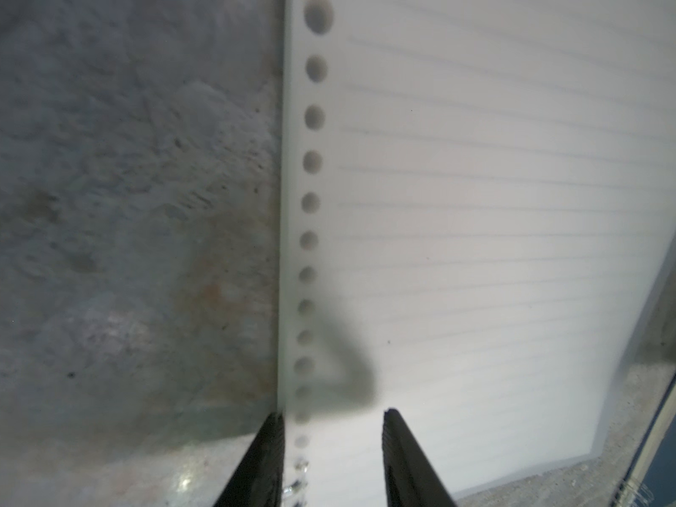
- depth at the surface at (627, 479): 9 inches
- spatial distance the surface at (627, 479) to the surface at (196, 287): 13 inches
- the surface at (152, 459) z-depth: 4 inches
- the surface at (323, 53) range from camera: 3 inches
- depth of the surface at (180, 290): 3 inches
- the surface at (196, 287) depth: 3 inches
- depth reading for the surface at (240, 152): 3 inches
